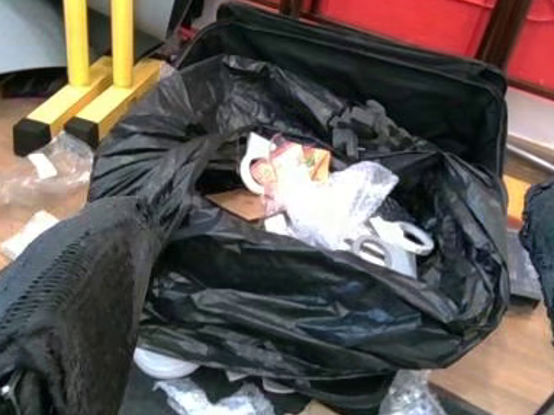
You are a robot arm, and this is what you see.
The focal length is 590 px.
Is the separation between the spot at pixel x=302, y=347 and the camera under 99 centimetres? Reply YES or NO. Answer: YES
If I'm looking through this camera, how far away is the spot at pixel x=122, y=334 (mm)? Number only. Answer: 84
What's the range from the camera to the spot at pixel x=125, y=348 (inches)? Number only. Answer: 3.4
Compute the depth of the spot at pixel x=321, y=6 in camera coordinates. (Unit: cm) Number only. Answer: 117.3
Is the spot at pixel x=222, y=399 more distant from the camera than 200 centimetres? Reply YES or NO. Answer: NO
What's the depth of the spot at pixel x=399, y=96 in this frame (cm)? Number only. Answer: 90.5
